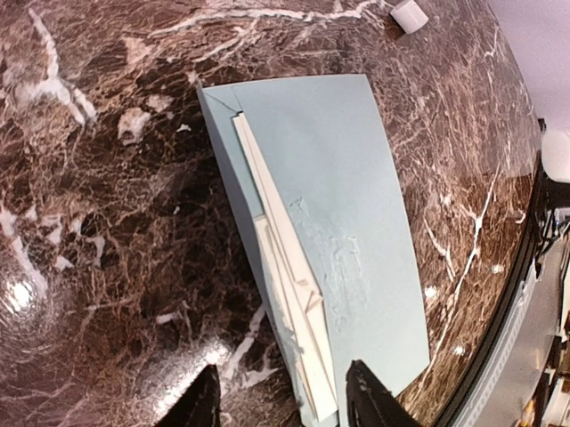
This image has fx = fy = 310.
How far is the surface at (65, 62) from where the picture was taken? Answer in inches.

Maybe 3.8 in.

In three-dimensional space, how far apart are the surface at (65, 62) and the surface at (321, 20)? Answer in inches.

It's about 5.8 in.

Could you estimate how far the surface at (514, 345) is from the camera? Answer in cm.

The camera is 31.8 cm from the surface at (514, 345).

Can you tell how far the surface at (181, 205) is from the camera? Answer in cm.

Roughly 12.3 cm.

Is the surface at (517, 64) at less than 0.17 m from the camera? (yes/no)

no

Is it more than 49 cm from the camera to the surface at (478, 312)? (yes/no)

no

